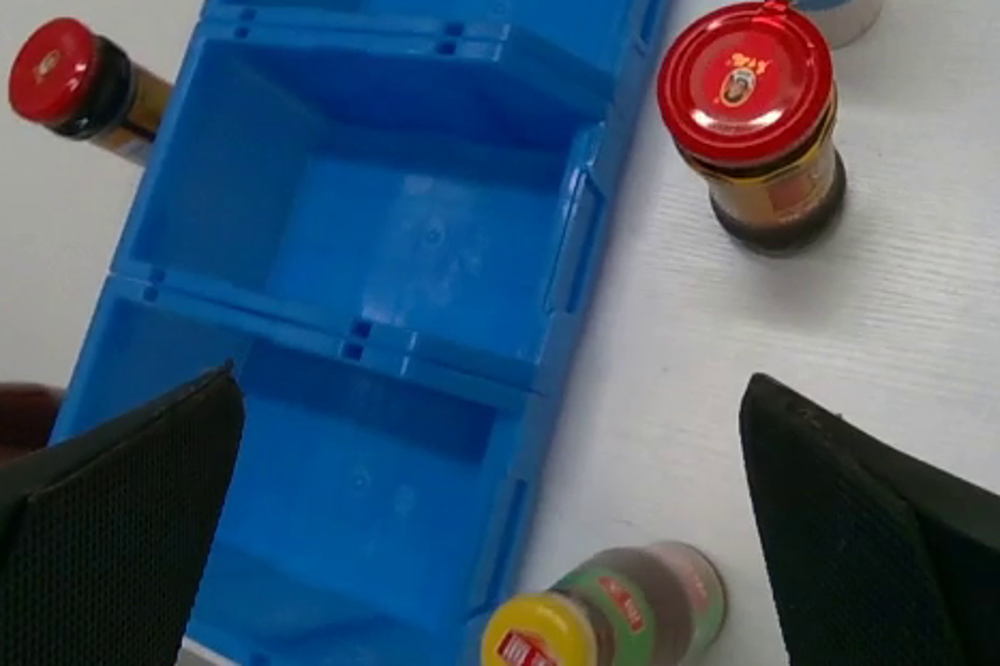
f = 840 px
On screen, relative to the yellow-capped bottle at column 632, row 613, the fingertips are higher.
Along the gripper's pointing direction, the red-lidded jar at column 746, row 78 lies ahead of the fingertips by 18.1cm.
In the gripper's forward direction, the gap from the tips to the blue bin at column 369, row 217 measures 29.3cm.
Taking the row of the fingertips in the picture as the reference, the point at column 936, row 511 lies below it.
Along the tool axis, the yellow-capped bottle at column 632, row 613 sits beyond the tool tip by 1.1cm.
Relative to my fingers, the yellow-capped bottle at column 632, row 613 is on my right.
